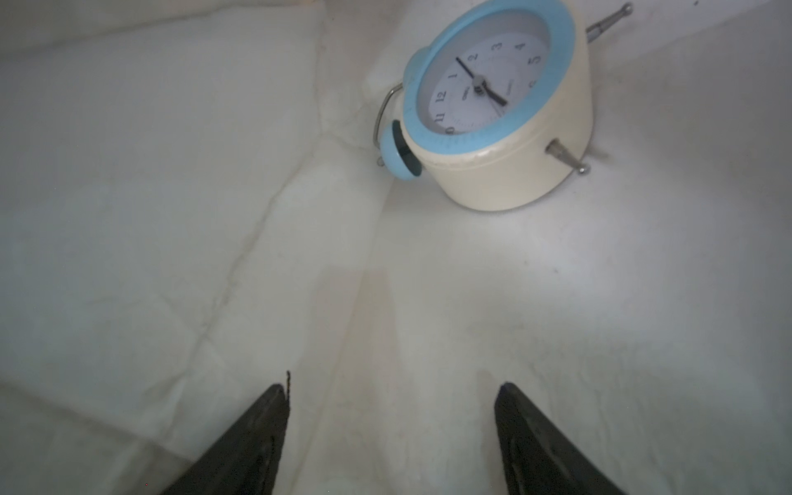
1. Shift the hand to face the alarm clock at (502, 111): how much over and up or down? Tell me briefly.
47mm right and 82mm up, then it's aligned.
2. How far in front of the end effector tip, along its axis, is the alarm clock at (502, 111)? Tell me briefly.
70mm along the approach axis.
